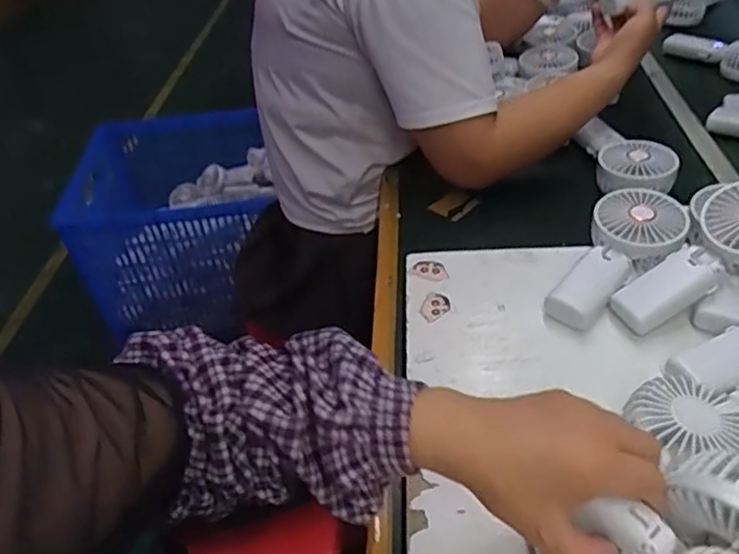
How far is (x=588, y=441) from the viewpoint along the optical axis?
344 millimetres

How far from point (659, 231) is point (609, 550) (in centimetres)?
36.4

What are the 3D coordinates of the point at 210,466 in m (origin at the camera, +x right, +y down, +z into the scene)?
(-0.092, 0.110, 0.366)

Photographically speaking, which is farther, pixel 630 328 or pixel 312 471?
pixel 630 328

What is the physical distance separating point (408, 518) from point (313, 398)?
154 mm

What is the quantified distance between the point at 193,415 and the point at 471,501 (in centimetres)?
21.3

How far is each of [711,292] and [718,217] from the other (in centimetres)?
7.2

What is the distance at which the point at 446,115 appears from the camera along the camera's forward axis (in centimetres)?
72.4

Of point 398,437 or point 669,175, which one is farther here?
point 669,175

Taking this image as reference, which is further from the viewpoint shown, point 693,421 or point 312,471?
point 693,421

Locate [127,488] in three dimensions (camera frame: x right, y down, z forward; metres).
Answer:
(-0.112, 0.098, 0.292)

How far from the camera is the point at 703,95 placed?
1055mm

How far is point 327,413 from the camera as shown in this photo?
1.143 feet

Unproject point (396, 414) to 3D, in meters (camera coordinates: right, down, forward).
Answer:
(0.015, 0.078, 0.353)

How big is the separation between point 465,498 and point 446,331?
6.58 inches

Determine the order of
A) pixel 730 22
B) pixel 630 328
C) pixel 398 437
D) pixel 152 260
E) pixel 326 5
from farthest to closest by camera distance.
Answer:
1. pixel 152 260
2. pixel 730 22
3. pixel 326 5
4. pixel 630 328
5. pixel 398 437

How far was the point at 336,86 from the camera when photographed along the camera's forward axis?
79.7 centimetres

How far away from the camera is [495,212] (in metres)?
0.784

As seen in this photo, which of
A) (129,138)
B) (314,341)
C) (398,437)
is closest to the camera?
(398,437)

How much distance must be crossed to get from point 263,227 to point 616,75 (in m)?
0.709

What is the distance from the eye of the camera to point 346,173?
85.3 cm

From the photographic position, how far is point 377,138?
2.717 ft

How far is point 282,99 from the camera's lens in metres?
0.844
